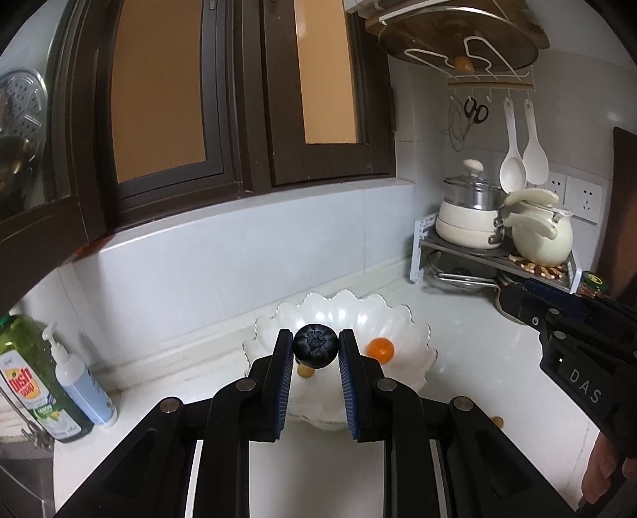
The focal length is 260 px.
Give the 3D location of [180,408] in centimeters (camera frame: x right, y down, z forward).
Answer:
(-4.2, 4.4, 5.9)

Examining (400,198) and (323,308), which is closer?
(323,308)

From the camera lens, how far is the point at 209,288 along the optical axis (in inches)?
15.63

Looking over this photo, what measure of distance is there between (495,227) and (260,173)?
495 mm

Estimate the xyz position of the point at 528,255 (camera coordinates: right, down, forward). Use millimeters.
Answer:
(440, -15, 401)

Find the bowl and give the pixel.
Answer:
[405, 322]

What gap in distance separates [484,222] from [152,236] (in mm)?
609

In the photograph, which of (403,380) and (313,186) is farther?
(313,186)

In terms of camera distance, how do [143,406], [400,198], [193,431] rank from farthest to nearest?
[400,198] > [143,406] > [193,431]

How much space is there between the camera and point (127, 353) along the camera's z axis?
1.082 feet

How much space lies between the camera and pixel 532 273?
370 mm

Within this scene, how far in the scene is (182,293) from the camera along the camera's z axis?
14.58 inches

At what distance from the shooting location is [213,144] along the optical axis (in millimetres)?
455

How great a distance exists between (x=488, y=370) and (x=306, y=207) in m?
0.436

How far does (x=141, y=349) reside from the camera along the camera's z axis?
34.6cm

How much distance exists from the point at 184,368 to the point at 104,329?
0.165 metres

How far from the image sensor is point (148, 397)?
12.43 inches

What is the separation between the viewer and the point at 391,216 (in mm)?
591
